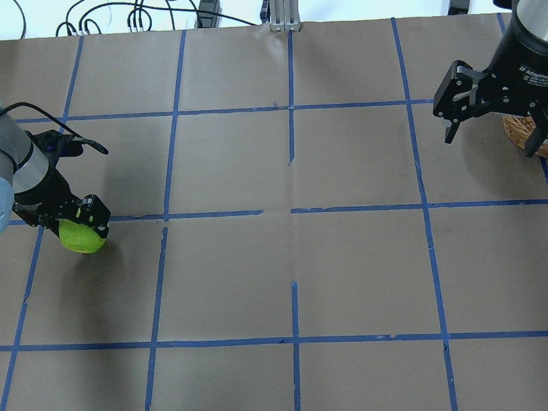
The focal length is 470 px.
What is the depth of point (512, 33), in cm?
41.4
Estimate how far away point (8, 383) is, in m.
0.78
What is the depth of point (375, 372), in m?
0.76
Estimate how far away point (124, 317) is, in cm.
82.1
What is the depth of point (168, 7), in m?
1.20
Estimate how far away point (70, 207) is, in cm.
73.7
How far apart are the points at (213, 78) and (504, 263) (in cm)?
69.6
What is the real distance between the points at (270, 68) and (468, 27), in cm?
45.1
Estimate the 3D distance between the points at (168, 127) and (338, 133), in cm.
35.4
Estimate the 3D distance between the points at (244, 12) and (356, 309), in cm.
83.3
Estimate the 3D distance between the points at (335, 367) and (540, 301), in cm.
36.6
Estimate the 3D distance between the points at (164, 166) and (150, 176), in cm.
3.5
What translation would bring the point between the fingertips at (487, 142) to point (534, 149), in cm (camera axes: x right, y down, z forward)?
4.1, 1.2, -2.5
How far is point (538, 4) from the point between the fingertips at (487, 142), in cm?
20.2
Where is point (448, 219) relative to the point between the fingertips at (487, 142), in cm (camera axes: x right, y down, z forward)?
6.3, 9.1, 30.7
